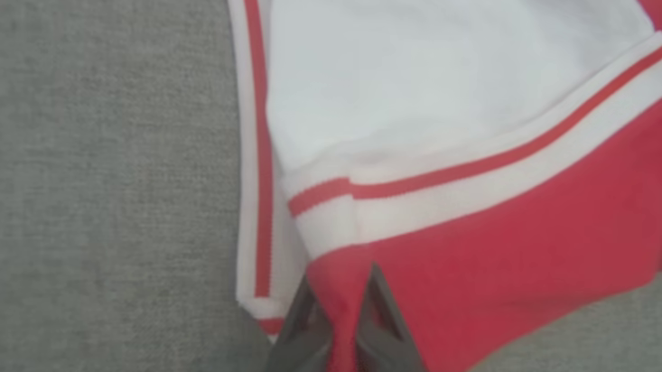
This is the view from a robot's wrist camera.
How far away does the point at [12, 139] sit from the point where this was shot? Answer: about 10.7 cm
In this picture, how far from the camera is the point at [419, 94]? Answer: about 13.0 cm
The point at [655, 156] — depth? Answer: about 15.0 cm
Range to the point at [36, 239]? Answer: about 10.3 cm
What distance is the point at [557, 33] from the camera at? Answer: about 14.5 cm
